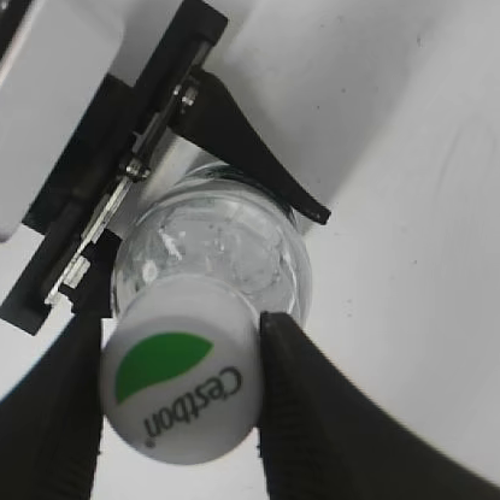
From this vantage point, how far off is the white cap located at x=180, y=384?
10.5 cm
